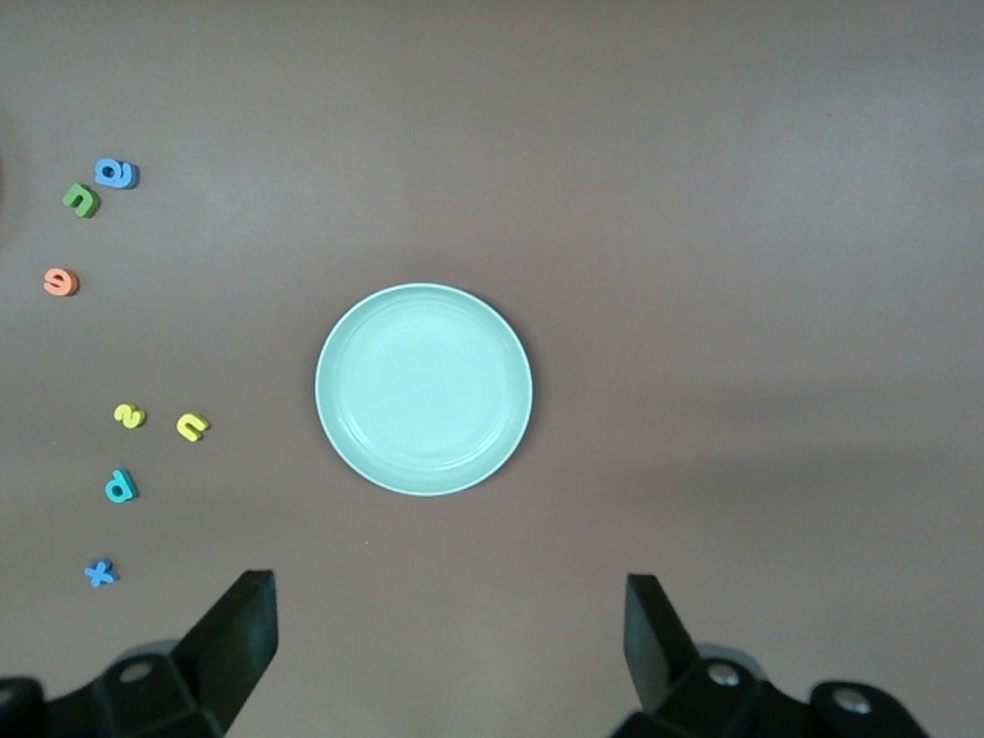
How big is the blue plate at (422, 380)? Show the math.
Actual size: about 19.8 cm
Opposite edges: (315, 388), (531, 388)
Apparent size = 531 - 315 = 216 px
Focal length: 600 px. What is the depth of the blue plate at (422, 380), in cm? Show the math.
Depth = focal length * actual size / apparent size = 600 * 19.8 / 216 = 55.0 cm
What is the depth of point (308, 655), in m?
0.62
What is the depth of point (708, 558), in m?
0.59
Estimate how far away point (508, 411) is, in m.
0.56
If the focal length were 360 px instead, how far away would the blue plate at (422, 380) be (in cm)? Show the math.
Depth = focal length * actual size / apparent size = 360 * 19.8 / 216 = 33.0 cm
